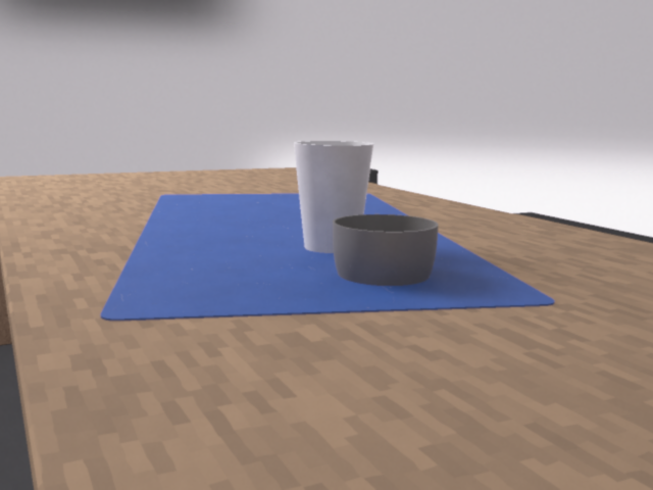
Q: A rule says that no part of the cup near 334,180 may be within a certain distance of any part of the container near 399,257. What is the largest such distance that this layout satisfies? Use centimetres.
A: 4.3
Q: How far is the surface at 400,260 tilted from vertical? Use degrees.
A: 6
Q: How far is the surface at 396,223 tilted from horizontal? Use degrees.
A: 89
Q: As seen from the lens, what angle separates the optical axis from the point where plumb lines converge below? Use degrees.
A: 78
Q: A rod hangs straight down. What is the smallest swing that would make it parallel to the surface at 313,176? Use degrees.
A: 7
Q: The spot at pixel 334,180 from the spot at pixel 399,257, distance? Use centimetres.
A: 14.6
